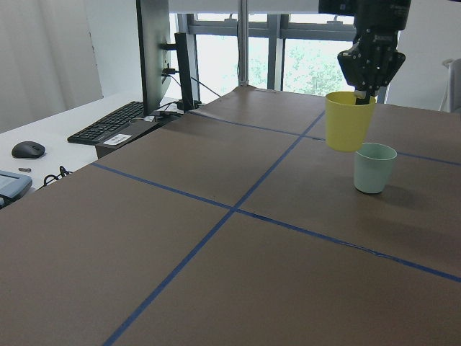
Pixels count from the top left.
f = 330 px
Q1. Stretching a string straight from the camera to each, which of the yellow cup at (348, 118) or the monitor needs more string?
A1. the monitor

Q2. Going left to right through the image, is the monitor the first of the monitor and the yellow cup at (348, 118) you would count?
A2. yes

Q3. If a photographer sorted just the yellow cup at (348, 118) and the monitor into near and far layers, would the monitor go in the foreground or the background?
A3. the background

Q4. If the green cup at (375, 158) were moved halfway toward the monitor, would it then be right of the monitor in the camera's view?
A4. yes

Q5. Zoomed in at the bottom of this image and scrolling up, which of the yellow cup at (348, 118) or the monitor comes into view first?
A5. the yellow cup

